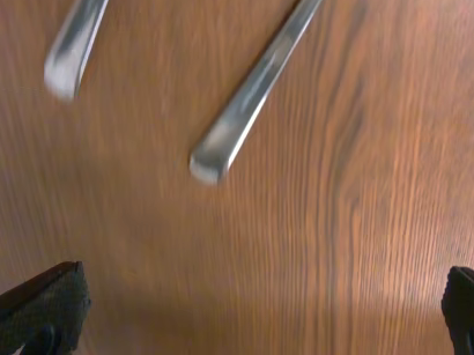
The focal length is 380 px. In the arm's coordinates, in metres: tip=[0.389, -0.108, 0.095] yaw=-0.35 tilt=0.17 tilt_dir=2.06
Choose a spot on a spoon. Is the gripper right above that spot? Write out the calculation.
Spoon: pixel (215, 152)
Where the gripper would land: (288, 152)
Gap right in the picture ≈ -0.038 m
Gap up in the picture ≈ -0.001 m
Picture right, in the arm's axes = (cos(yaw), sin(yaw)) = (cos(-0.35), sin(-0.35)) = (0.939, -0.343)
Picture up, in the arm's axes = (-sin(yaw), cos(yaw)) = (0.343, 0.939)
Move = gap right × picture right + gap up × picture up = -0.038 × (0.939, -0.343) + (-0.001) × (0.343, 0.939) = (-0.036, 0.012) m
Target = tip + move = (0.389, -0.108) + (-0.036, 0.012) = (0.353, -0.096) m
Length of the move = √((-0.036)² + 0.012²) = 0.038 m
Lined up (within 0.02 m)? 0.038 ≥ 0.02, so no
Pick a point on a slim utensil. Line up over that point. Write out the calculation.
Slim utensil: pixel (64, 64)
Where the gripper would land: (288, 152)
Gap right in the picture ≈ -0.115 m
Gap up in the picture ≈ 0.043 m
Picture right, in the arm's axes = (cos(yaw), sin(yaw)) = (cos(-0.35), sin(-0.35)) = (0.939, -0.343)
Picture up, in the arm's axes = (-sin(yaw), cos(yaw)) = (0.343, 0.939)
Move = gap right × picture right + gap up × picture up = -0.115 × (0.939, -0.343) + 0.043 × (0.343, 0.939) = (-0.093, 0.080) m
Target = tip + move = (0.389, -0.108) + (-0.093, 0.080) = (0.296, -0.028) m
Length of the move = √((-0.093)² + 0.080²) = 0.123 m
Lined up already (within 0.02 m)? 0.123 ≥ 0.02, so no
